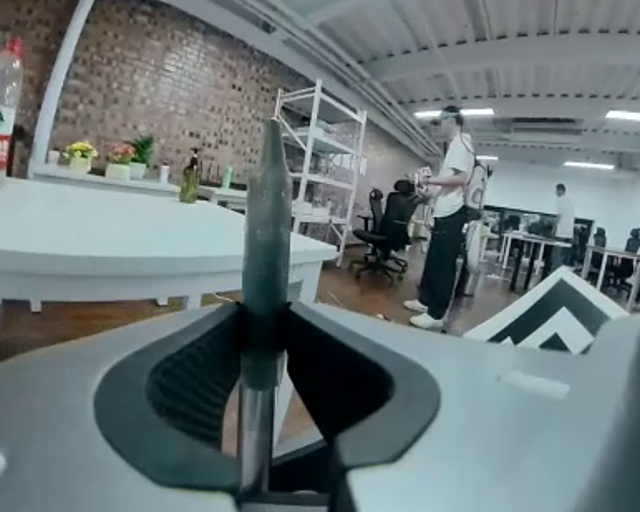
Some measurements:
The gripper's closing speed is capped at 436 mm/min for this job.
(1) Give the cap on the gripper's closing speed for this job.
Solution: 436 mm/min
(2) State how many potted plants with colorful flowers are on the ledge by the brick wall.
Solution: Two
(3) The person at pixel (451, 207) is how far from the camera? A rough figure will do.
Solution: Close to 1.8 meters.
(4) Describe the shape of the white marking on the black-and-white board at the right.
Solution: A chevron, or angled V shape
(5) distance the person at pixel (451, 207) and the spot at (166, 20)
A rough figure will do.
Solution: Around 2.7 meters.
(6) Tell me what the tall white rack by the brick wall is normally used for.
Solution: Storing things on shelves
